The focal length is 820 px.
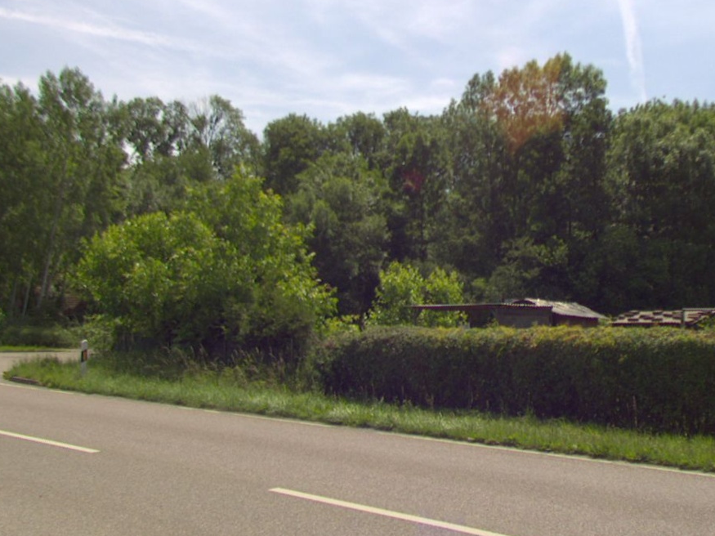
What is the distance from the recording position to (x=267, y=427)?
1131 centimetres

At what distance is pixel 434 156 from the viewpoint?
63587mm

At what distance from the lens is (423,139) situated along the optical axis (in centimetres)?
6271

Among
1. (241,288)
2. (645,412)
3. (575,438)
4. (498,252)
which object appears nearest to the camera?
(575,438)

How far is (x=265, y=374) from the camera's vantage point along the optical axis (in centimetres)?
1737

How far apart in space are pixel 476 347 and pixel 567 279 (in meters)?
34.2

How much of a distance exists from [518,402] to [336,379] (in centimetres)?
447

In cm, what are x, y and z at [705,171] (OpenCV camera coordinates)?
(2113, -567, 4891)

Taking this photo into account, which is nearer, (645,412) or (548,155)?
(645,412)

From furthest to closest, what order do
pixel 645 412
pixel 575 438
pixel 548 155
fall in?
pixel 548 155 → pixel 645 412 → pixel 575 438

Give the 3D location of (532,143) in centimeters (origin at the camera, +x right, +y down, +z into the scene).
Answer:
(1150, -792, 5332)

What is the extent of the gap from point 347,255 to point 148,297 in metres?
34.4

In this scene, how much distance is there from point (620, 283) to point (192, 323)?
33.6 metres

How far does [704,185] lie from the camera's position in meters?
49.3

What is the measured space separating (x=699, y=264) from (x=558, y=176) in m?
10.4

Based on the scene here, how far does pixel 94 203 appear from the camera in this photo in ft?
155

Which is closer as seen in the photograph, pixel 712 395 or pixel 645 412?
pixel 712 395

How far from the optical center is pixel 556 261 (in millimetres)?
46642

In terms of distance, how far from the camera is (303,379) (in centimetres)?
1727

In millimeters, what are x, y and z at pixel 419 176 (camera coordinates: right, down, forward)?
(4779, -6737, 62544)

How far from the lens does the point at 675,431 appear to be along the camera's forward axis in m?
11.8

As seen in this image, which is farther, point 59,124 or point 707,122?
point 707,122

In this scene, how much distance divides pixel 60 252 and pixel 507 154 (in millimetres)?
29168
